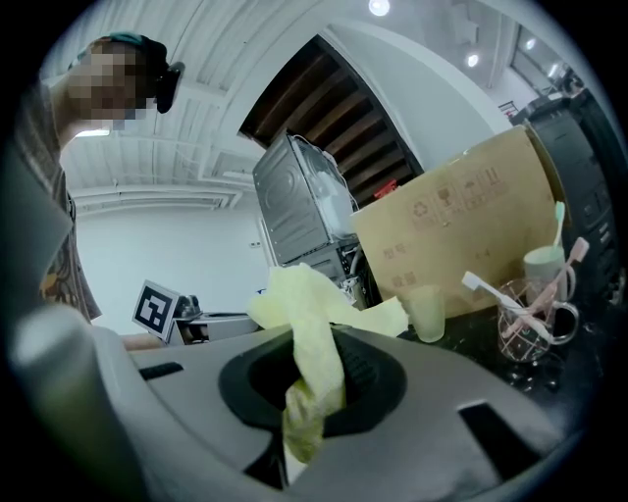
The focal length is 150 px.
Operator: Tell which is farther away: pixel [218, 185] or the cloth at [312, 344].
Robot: Pixel [218, 185]
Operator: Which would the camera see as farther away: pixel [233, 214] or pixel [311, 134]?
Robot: Pixel [233, 214]
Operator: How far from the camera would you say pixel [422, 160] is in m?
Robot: Roughly 1.38 m
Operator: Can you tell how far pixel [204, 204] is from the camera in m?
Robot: Roughly 1.96 m
